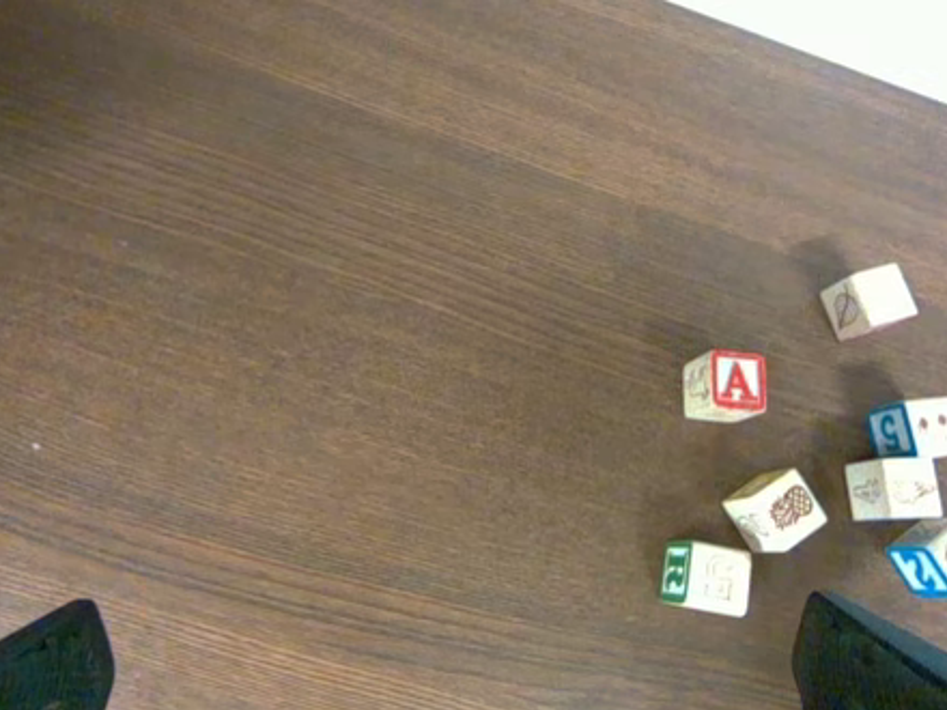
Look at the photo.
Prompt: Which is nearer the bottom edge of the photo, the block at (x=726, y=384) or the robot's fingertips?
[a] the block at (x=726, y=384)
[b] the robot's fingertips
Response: [b]

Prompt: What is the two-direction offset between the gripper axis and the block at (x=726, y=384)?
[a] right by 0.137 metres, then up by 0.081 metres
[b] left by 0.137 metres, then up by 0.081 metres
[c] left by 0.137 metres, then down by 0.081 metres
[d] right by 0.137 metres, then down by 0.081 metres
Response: [d]

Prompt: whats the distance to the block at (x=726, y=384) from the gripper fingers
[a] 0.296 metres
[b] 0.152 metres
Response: [a]

